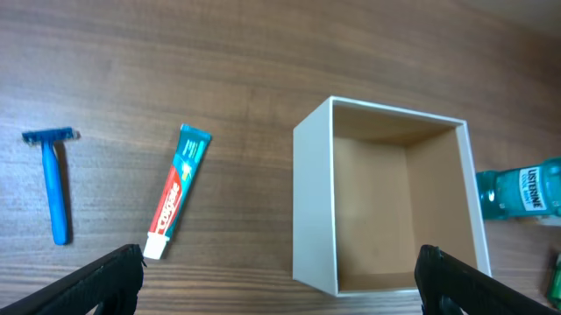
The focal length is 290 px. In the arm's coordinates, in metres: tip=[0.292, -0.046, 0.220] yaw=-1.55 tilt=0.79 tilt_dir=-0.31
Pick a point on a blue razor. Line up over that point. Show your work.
Blue razor: at (44, 136)
Going straight down, the gripper lands at: (212, 244)
Gap right in the image ≈ -0.170 m
Gap up in the image ≈ 0.099 m
Image right, in the arm's axes = (cos(yaw), sin(yaw)) = (cos(-1.55), sin(-1.55)) = (0.021, -1.000)
Image up, in the arm's axes = (-sin(yaw), cos(yaw)) = (1.000, 0.021)
Move = gap right × image right + gap up × image up = -0.170 × (0.021, -1.000) + 0.099 × (1.000, 0.021) = (0.095, 0.172) m
Target = tip + move = (0.292, -0.046) + (0.095, 0.172) = (0.387, 0.126) m
Length of the move = √(0.095² + 0.172²) = 0.196 m
Lined up already (within 0.02 m)? 0.196 ≥ 0.02, so no
